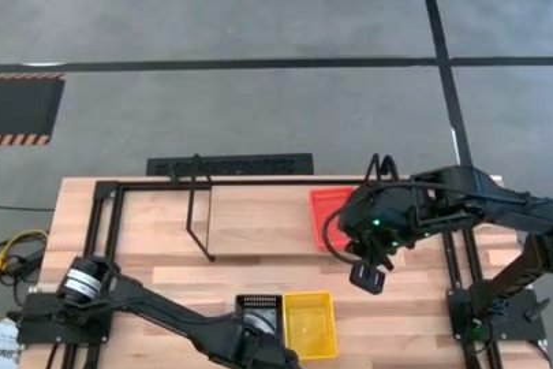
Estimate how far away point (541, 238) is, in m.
0.69
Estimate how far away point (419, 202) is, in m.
0.57
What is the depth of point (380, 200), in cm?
55.4
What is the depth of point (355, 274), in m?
0.66
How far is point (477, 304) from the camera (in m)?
0.90
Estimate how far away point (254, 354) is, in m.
0.75
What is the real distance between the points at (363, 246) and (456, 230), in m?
0.15
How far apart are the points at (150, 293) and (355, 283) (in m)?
0.32
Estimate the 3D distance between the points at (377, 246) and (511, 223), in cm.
18.6
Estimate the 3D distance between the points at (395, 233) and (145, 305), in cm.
39.3
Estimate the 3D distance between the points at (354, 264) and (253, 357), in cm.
24.3
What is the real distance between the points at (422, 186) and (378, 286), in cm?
16.9
